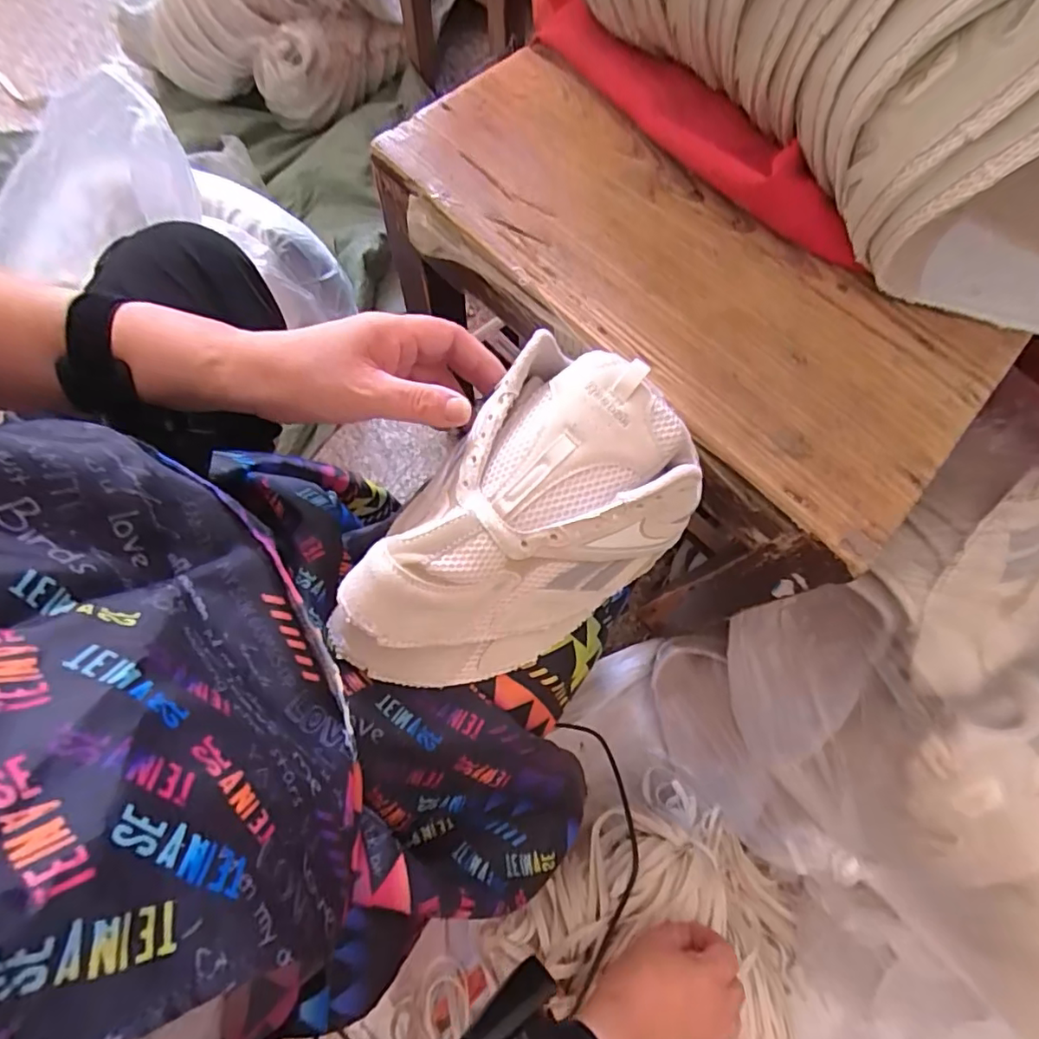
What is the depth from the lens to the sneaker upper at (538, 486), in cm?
32.0
